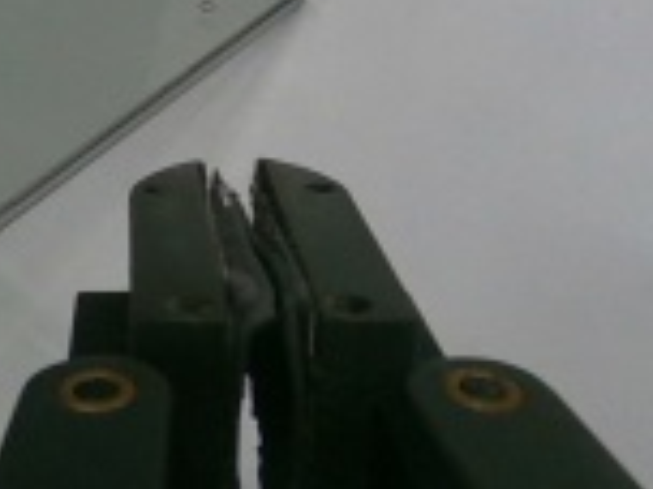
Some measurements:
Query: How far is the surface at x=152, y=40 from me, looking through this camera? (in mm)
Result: 199 millimetres.
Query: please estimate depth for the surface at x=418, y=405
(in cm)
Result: 7.4 centimetres.
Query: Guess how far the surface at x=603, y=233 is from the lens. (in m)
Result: 0.178 metres.
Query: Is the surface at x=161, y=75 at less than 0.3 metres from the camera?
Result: Yes.
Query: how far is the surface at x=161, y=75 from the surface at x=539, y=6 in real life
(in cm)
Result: 7.9 centimetres.
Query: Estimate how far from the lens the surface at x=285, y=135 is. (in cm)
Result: 18.9 centimetres.
